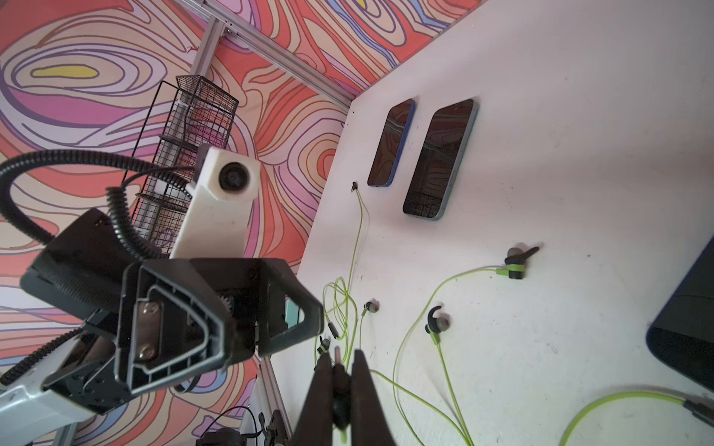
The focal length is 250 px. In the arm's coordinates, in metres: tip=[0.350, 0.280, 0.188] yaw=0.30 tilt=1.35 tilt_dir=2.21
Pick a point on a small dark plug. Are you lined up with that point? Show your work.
Small dark plug: at (340, 382)
Going straight down, the gripper lands at: (558, 405)
Gap right in the image ≈ 0.011 m (as if seen from straight overhead; perspective puts the point's pixel left of the landing spot)
Gap up in the image ≈ -0.008 m (as if seen from straight overhead; perspective puts the point's pixel above the landing spot)
Image right, in the arm's axes = (cos(yaw), sin(yaw)) = (cos(0.30), sin(0.30)) = (0.955, 0.296)
Image up, in the arm's axes = (-sin(yaw), cos(yaw)) = (-0.296, 0.955)
Move = gap right * image right + gap up * image up = 0.011 * (0.955, 0.296) + (-0.008) * (-0.296, 0.955) = (0.013, -0.004) m
Target = tip + move = (0.350, 0.280) + (0.013, -0.004) = (0.363, 0.276) m
Length of the move = sqrt(0.013^2 + (-0.004)^2) = 0.014 m
Lined up (within 0.02 m)? 0.014 < 0.02, so yes
